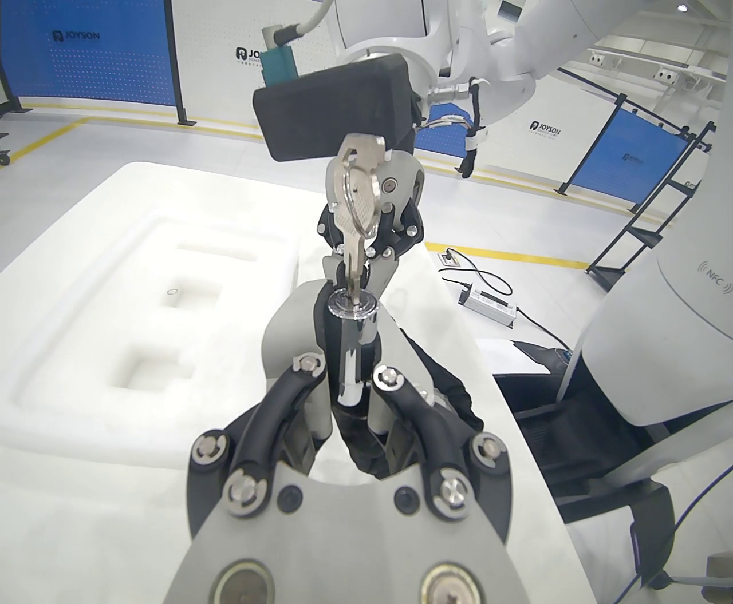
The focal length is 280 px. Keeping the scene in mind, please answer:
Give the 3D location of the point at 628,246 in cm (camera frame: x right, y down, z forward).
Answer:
(281.4, -62.2, 259.2)

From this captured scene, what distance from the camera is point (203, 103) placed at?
2393mm

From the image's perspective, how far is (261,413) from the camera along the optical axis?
0.075 meters

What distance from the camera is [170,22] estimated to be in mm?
1918

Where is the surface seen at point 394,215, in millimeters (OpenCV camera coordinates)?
(32, -67, 198)

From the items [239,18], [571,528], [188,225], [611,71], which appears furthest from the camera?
[611,71]

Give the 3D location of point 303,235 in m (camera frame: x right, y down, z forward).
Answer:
(-0.082, -0.126, 0.478)

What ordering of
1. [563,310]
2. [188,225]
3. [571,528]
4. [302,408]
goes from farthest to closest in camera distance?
[563,310], [571,528], [188,225], [302,408]

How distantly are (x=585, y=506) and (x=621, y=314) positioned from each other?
1.344ft

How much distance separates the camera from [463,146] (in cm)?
298.9

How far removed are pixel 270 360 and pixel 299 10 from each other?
3058 millimetres

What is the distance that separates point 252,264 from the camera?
13.50 inches

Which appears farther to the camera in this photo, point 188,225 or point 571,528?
point 571,528

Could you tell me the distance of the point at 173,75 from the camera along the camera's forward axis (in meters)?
2.186

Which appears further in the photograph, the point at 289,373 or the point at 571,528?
the point at 571,528

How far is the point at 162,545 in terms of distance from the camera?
17.0 cm

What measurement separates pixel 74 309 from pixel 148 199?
0.282m

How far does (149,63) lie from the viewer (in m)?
2.098

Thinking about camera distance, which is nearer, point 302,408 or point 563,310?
point 302,408

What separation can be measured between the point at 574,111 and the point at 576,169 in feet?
2.490

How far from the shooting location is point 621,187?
3.456 m

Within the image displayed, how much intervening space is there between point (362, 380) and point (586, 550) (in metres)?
0.639

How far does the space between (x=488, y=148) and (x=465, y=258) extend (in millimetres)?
2089
